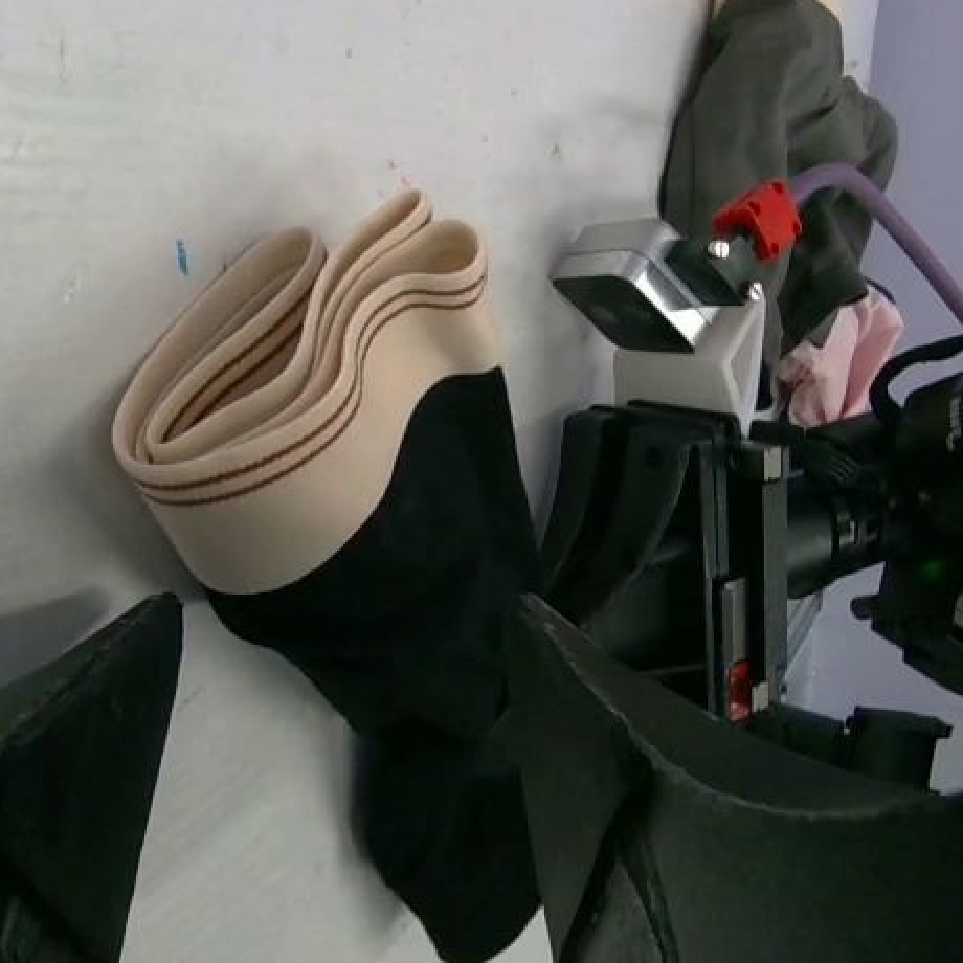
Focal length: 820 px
est. distance the black cloth at (775, 109) to the beige waistband at (262, 417) (centimetres): 30.2
the beige waistband at (262, 417) size along longest axis (centimetres): 7.8
grip width for the beige waistband at (262, 417) (centimetres): 4.9
the black cloth at (775, 109) distance to camera (centimetres): 33.8
